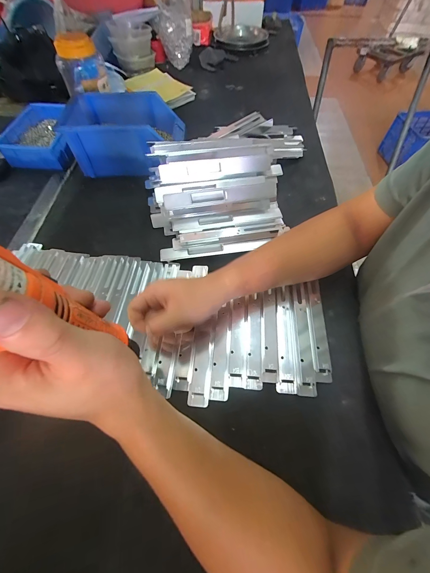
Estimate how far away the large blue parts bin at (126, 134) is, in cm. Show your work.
Opposite edges: (56, 129), (185, 124)
Actual span ≈ 29.8 cm
Span in the image = √((185 − 56)² + (129 − 124)²) = 129 px
Focal length ≈ 240 px
Depth = focal length × actual span ÷ span in the image = 240 × 29.8 ÷ 129 = 55.4 cm
